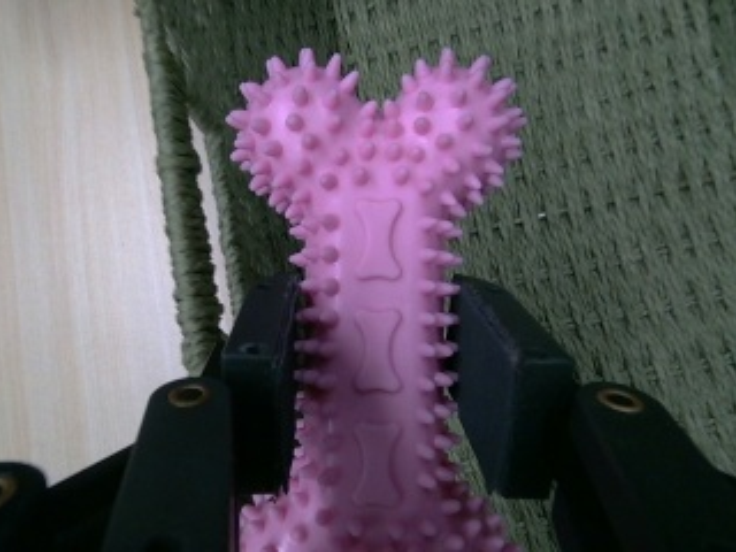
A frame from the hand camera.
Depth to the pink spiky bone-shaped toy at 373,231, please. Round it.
9cm, roughly.

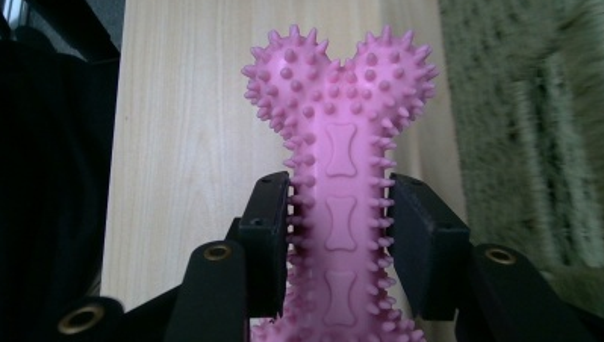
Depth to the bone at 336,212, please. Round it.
8cm, roughly.

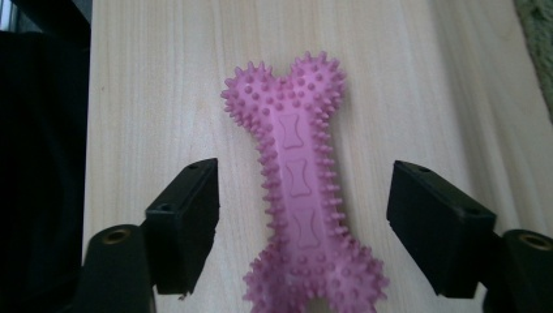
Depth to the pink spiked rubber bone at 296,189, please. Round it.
12cm, roughly.

